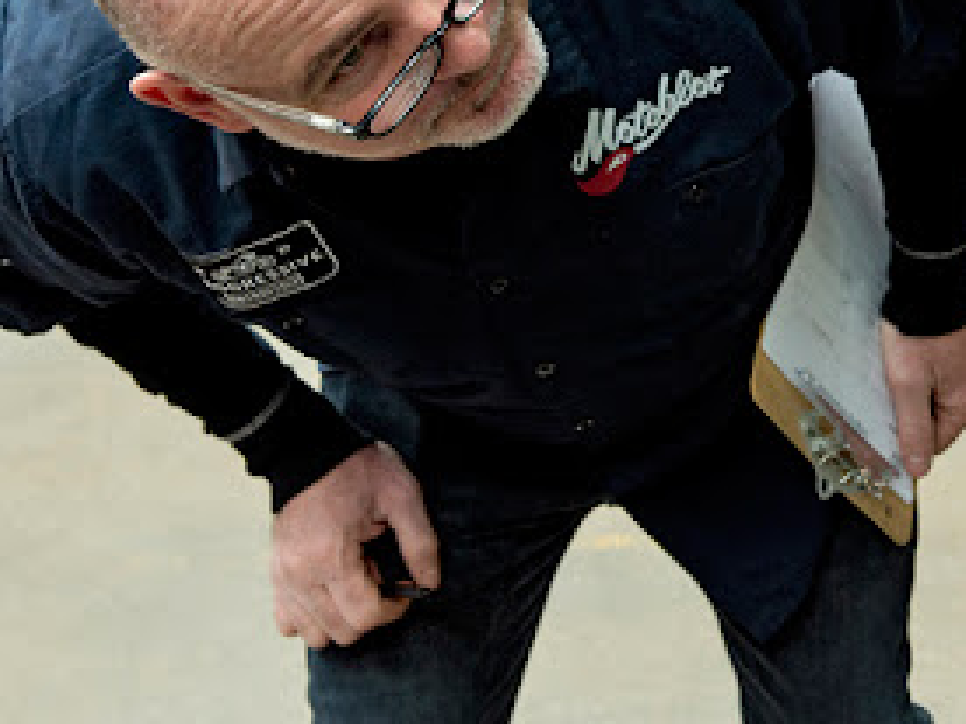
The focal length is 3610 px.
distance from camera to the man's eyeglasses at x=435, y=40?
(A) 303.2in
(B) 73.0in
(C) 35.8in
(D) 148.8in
B
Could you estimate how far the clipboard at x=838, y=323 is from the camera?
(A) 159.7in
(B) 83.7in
B
